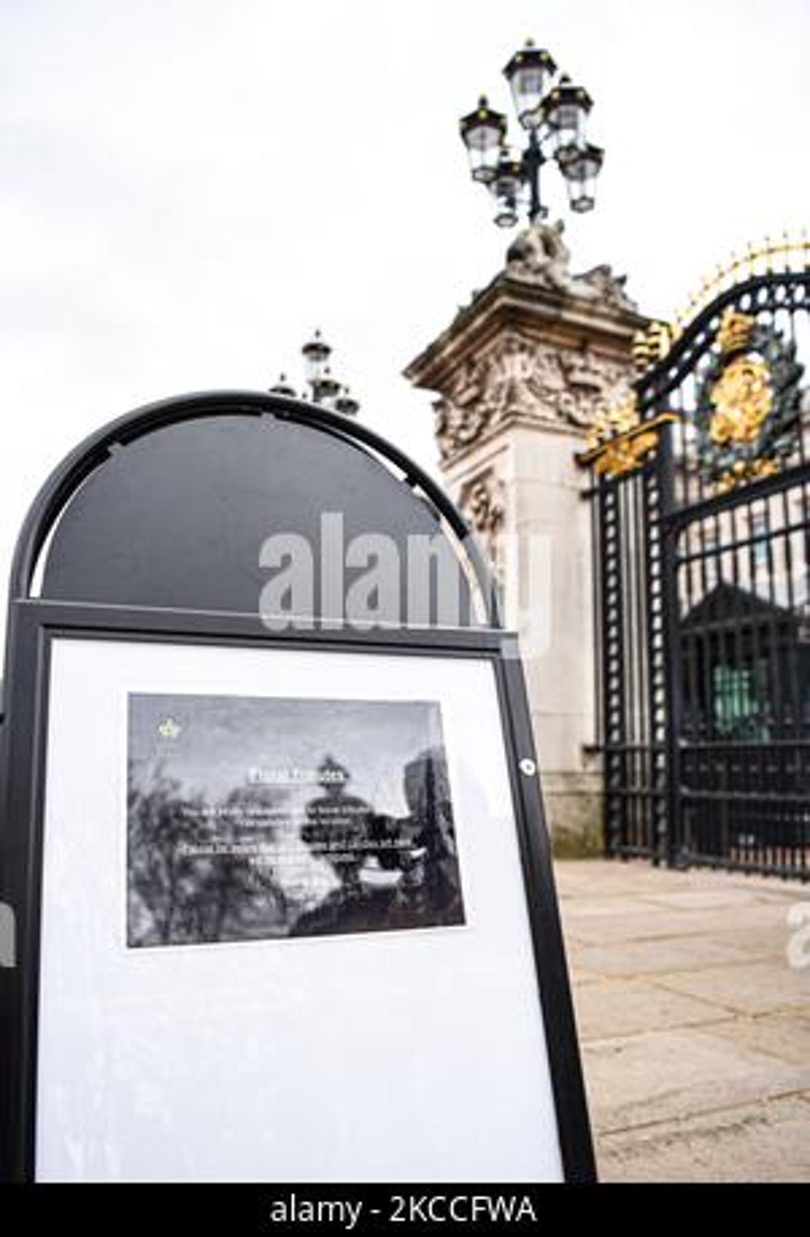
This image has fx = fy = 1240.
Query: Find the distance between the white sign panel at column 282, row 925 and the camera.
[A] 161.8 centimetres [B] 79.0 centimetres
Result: A
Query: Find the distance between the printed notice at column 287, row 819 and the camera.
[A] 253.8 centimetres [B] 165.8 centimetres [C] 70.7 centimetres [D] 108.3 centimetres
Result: B
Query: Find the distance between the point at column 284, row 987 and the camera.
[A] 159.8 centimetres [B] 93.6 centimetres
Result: A
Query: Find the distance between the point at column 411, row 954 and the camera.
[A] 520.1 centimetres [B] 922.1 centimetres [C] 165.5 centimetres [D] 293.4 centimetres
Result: C
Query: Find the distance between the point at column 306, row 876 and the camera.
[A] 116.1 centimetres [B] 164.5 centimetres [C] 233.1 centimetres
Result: B
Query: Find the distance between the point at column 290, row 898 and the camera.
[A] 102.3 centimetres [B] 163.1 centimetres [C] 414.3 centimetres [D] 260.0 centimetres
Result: B
